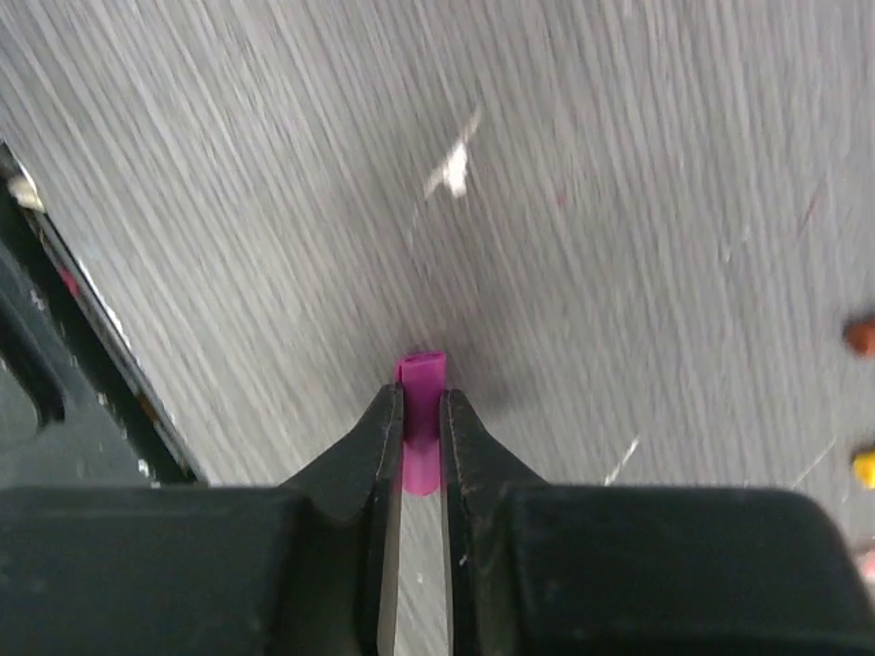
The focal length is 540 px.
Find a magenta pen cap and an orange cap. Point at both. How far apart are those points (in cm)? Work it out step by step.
Magenta pen cap: at (420, 372), depth ≈ 13.8 cm
Orange cap: at (862, 335), depth ≈ 14.7 cm
Gap across the image ≈ 12.3 cm
Depth gap = 14.7 − 13.8 = 0.9 cm
Straight-line distance = √(gap across the image² + depth gap²) = √(12.3² + 0.9²) = 12.3 cm
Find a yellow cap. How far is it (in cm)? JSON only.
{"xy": [866, 469], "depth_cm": 16.3}
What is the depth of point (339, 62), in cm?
12.4
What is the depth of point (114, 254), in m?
0.138
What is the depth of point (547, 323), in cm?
14.8
